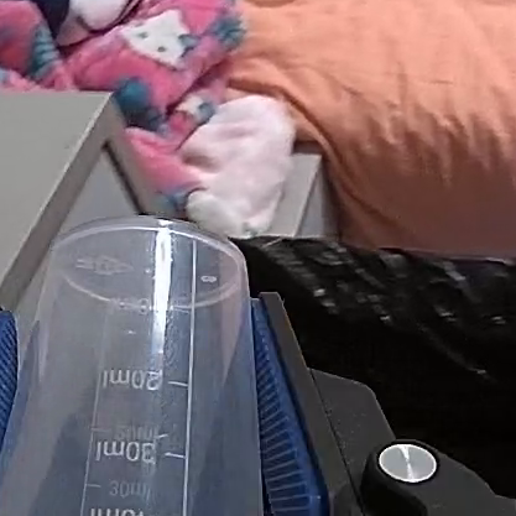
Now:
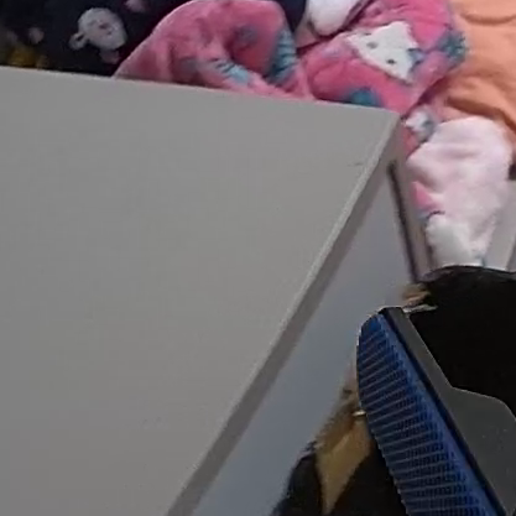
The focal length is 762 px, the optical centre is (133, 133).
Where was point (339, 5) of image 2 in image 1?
[110, 0]
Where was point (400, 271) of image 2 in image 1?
hidden
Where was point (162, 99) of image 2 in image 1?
out of view
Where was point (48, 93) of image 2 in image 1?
out of view
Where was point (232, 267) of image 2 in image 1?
out of view
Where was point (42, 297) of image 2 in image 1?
out of view
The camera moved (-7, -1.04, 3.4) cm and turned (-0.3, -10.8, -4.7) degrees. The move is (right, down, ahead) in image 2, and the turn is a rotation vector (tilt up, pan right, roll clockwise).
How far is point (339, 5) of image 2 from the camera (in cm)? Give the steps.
Match in image 1: (110, 0)
Lens distortion: too large to triangulate
Estimated depth ≈ 72.4 cm
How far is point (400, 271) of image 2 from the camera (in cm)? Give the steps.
Match in image 1: hidden, so can't triangulate
Estimated depth ≈ 41.1 cm
